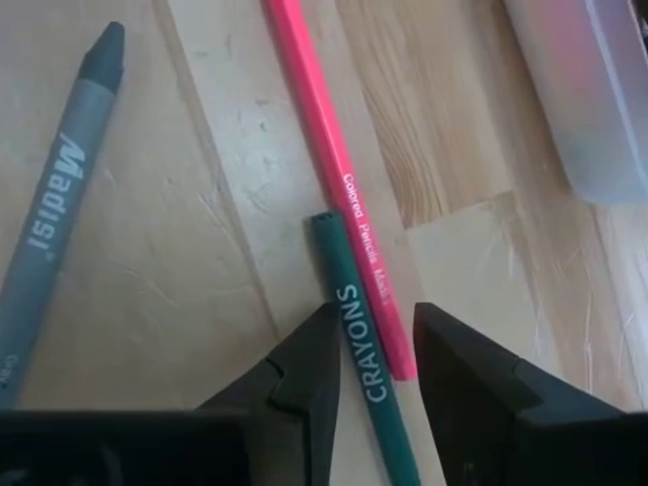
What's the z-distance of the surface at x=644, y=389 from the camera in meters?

That's 0.160 m.

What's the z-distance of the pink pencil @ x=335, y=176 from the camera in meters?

That's 0.114 m.

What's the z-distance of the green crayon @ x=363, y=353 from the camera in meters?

That's 0.116 m.

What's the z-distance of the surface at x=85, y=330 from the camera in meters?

That's 0.094 m.

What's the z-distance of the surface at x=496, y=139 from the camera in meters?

That's 0.138 m.

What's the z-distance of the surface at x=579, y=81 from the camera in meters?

That's 0.122 m.

